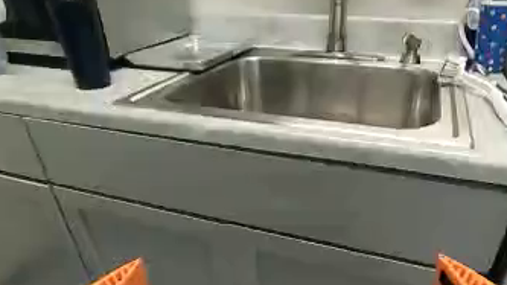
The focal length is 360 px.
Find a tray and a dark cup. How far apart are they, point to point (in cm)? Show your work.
Tray: at (188, 55), depth ≈ 93.5 cm
Dark cup: at (82, 46), depth ≈ 69.8 cm
Difference across the image ≈ 15.3 cm
Depth difference = 93.5 − 69.8 = 23.7 cm
Total distance = √(difference across the image² + depth difference²) = √(15.3² + 23.7²) = 28.2 cm
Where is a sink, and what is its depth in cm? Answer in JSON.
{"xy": [322, 90], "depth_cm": 92.9}
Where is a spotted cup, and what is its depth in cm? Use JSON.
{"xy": [497, 35], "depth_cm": 75.2}
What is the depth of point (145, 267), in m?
0.83
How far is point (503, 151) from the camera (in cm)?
49.1
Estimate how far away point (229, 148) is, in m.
0.59
